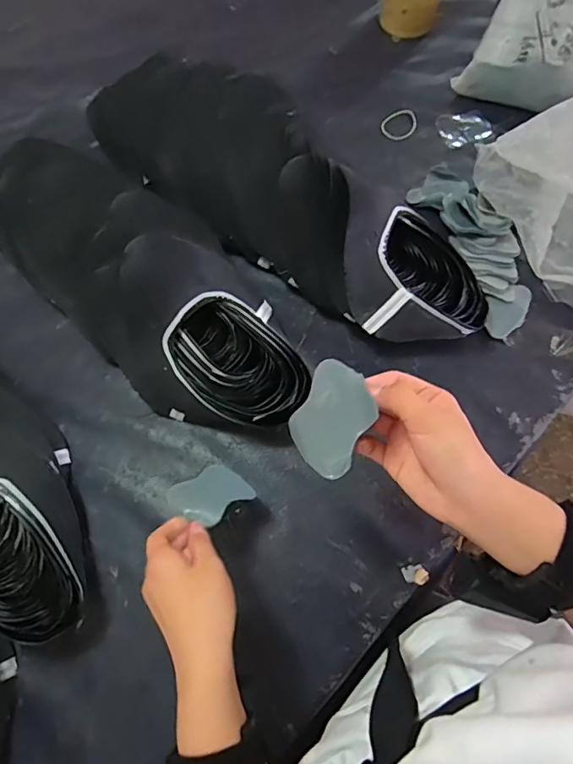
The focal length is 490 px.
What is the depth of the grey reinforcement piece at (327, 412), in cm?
35.7
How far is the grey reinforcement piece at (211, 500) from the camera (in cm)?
47.2
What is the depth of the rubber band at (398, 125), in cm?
73.8
